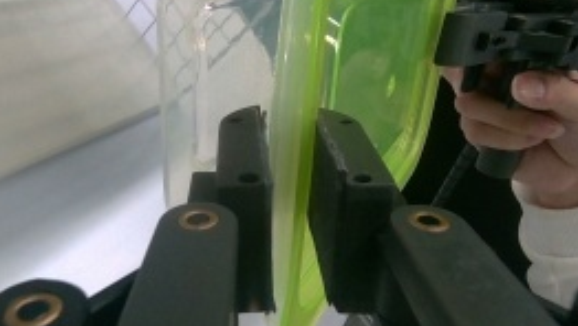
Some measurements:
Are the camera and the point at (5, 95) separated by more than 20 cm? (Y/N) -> Y
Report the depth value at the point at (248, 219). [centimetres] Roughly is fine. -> 8
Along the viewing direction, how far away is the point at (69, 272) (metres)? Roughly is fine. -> 0.31
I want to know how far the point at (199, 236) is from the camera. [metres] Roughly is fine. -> 0.07
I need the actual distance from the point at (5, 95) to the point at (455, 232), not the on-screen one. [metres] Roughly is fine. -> 0.33
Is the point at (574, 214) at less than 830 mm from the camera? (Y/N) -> Y
